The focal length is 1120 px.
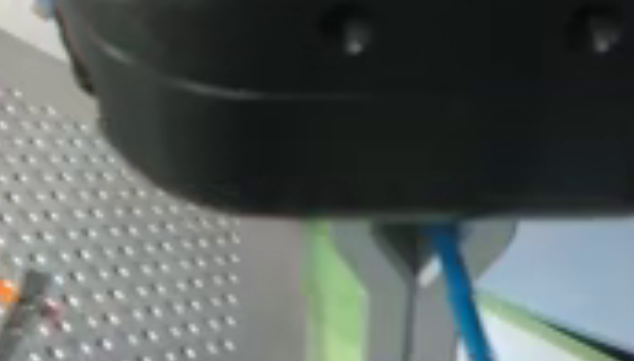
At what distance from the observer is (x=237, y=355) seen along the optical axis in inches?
21.65

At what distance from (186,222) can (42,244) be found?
108mm

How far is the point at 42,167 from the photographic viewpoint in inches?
23.43

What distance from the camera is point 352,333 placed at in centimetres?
62.7

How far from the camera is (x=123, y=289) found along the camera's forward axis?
54.6 centimetres

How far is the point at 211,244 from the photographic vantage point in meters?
0.623

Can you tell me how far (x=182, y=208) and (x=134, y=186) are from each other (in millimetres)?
30

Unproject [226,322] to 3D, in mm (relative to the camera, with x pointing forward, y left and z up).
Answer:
(570, 46, -73)

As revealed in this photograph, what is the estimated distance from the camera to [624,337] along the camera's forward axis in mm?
821

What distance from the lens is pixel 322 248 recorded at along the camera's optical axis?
0.691 metres

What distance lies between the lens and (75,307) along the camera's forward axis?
513 millimetres

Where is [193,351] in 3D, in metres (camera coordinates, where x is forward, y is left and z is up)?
(0.533, 0.059, -0.082)

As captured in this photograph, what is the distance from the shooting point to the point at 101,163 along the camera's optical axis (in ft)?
2.065

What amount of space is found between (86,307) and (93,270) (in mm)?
31

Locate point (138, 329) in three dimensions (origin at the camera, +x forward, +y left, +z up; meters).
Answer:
(0.524, 0.084, -0.070)
